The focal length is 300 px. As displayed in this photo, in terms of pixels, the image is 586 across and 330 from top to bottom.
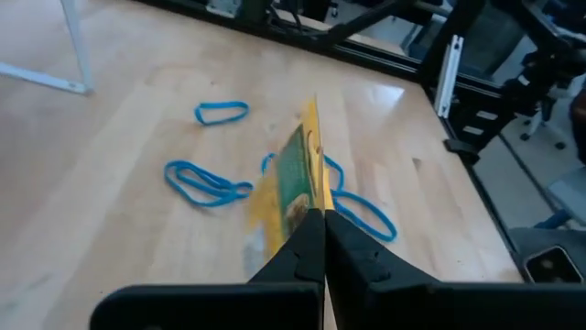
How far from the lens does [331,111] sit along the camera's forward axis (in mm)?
444

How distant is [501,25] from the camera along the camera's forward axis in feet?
5.28

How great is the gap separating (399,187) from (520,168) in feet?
7.41

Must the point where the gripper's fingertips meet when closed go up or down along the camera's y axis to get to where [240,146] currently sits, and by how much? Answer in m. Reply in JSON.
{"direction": "up", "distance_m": 0.044}

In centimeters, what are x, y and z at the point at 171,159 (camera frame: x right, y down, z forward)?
(-12.5, -0.9, 29.9)

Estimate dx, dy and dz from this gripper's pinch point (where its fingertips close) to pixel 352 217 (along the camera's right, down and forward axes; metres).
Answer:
(0.050, 0.033, 0.202)

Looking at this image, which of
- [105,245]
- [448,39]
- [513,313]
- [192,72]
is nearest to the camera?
[513,313]

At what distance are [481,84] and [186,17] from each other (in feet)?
2.04

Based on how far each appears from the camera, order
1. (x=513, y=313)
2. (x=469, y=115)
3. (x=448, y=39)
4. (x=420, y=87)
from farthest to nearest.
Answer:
(x=469, y=115), (x=420, y=87), (x=448, y=39), (x=513, y=313)

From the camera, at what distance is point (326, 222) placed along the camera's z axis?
0.09m

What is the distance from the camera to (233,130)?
0.35m

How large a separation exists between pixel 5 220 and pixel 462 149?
0.54 metres

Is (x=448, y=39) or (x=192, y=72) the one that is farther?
(x=448, y=39)

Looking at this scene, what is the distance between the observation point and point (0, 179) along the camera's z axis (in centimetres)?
23.7

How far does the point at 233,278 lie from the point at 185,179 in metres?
0.11

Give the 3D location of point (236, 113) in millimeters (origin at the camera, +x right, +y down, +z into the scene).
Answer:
(-75, -70, 377)

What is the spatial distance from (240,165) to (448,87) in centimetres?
43.3

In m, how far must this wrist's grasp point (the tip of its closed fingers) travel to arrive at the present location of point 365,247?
0.04

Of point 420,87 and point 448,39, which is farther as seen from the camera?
point 420,87

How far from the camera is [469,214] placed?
369mm

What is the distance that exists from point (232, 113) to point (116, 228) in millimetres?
193

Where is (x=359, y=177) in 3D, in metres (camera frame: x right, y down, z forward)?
(0.077, 0.011, 0.359)

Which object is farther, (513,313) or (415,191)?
(415,191)

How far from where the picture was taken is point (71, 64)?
0.35 metres

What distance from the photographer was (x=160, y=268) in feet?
0.74

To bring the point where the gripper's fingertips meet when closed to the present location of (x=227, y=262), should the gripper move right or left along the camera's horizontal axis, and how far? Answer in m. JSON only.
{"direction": "left", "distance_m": 0.066}

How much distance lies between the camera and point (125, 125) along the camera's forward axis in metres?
0.31
